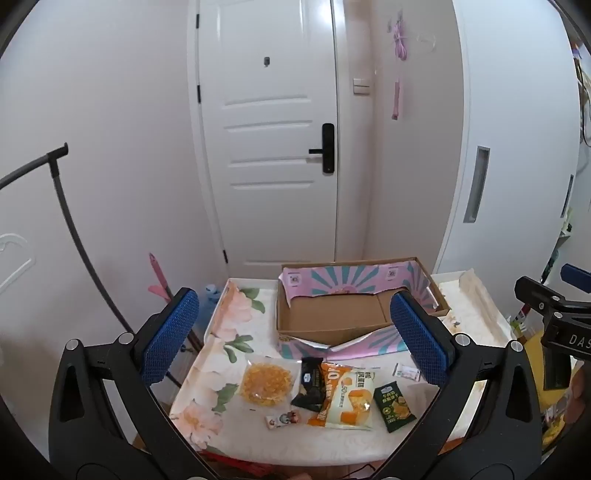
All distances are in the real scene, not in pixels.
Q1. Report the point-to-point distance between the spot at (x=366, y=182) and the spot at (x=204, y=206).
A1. 0.979 metres.

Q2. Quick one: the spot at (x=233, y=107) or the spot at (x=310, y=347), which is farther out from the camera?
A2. The spot at (x=233, y=107).

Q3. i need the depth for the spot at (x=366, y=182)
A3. 1.234 metres.

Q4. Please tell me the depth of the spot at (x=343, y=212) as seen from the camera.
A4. 1.343 metres.

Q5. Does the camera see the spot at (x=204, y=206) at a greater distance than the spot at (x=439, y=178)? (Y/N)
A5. Y.

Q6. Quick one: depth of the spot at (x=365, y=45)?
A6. 0.833 metres.

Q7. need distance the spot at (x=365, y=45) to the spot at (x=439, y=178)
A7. 0.851 metres.

